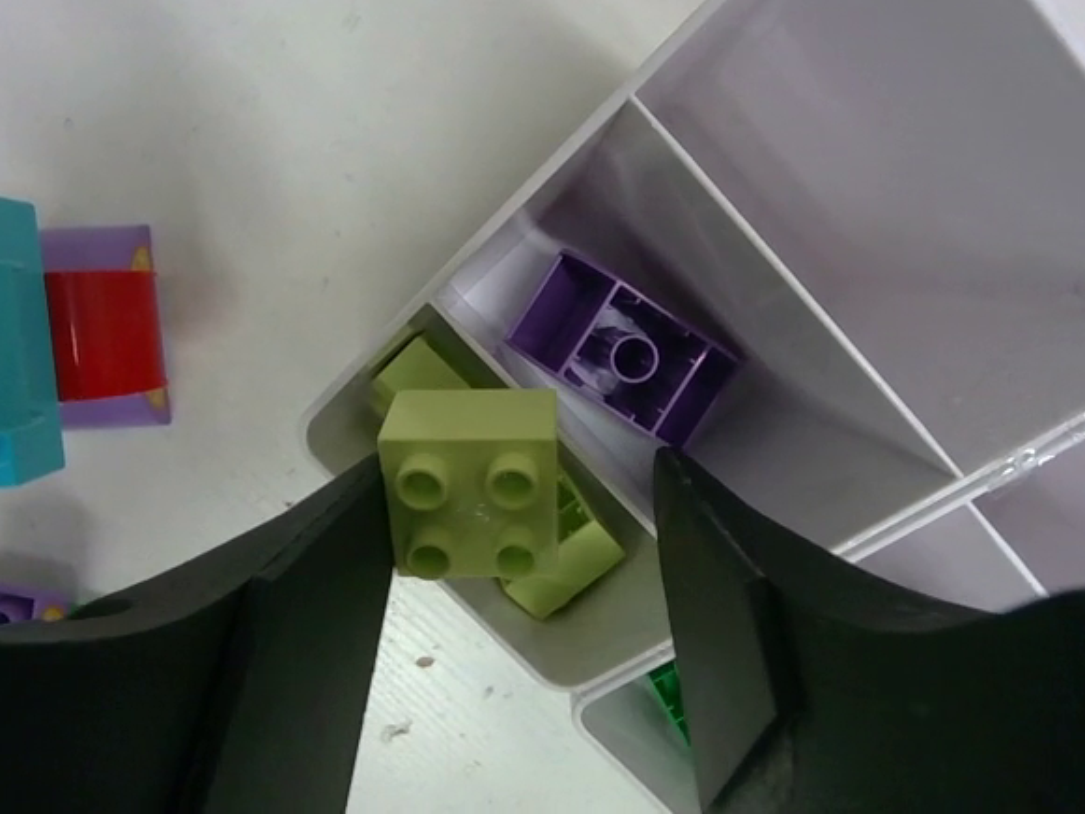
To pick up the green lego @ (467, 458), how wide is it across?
0.030 m

